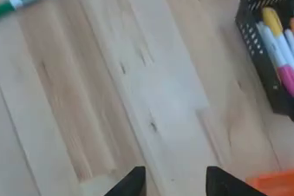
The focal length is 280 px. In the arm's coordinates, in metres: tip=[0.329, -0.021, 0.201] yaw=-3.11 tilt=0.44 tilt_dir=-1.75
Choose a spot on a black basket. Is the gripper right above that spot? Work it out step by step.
Black basket: at (278, 100)
Where the gripper would land: (139, 155)
Offset right in the picture ≈ 0.151 m
Offset up in the picture ≈ 0.063 m
Picture right, in the arm's axes = (cos(yaw), sin(yaw)) = (cos(-3.11), sin(-3.11)) = (-1.000, -0.032)
Picture up, in the arm's axes = (-sin(yaw), cos(yaw)) = (0.032, -1.000)
Move = offset right × picture right + offset up × picture up = 0.151 × (-1.000, -0.032) + 0.063 × (0.032, -1.000) = (-0.149, -0.068) m
New position = tip + move = (0.329, -0.021) + (-0.149, -0.068) = (0.180, -0.089) m
Distance to move = √((-0.149)² + (-0.068)²) = 0.164 m
Lined up (within 0.02 m)? 0.164 ≥ 0.02, so no
